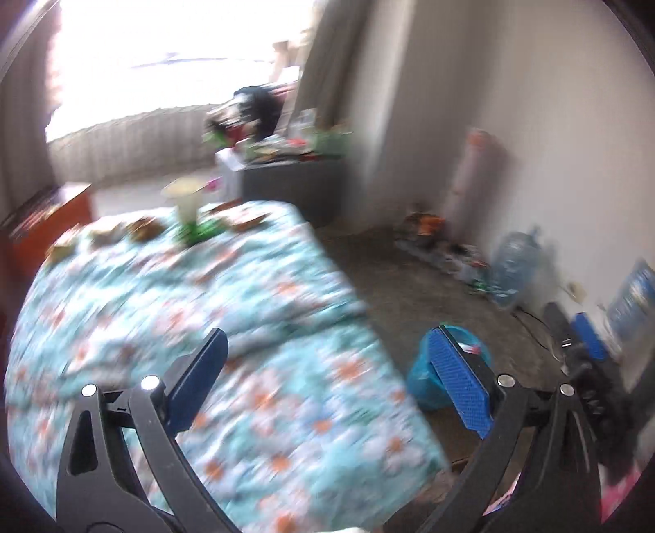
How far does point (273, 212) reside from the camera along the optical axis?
1.637 ft

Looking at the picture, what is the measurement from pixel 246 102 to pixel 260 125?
19.1 centimetres

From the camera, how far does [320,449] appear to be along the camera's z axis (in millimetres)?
185

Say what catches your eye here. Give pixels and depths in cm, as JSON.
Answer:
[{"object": "bed", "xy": [245, 328], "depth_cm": 27.6}, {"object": "blue basket", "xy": [421, 381], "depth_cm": 62.7}]

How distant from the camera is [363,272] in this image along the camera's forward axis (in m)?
1.206

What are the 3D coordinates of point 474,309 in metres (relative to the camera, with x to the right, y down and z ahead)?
(0.744, 0.252, 1.122)

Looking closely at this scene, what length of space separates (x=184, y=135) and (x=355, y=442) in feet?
7.876

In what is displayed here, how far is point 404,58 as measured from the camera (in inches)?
35.58

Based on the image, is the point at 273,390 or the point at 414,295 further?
the point at 414,295

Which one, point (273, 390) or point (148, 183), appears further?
point (148, 183)

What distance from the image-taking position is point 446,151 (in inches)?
57.63

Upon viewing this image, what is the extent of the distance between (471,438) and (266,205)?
3.133 ft

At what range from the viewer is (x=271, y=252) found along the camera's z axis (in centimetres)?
38.8

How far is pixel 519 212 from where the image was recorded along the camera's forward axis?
1158 mm

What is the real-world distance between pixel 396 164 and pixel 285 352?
1328 mm

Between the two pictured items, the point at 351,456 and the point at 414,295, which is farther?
the point at 414,295

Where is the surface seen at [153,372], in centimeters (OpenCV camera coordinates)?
(-19.5, 12.4, 20.8)

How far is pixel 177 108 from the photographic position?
1.557 meters
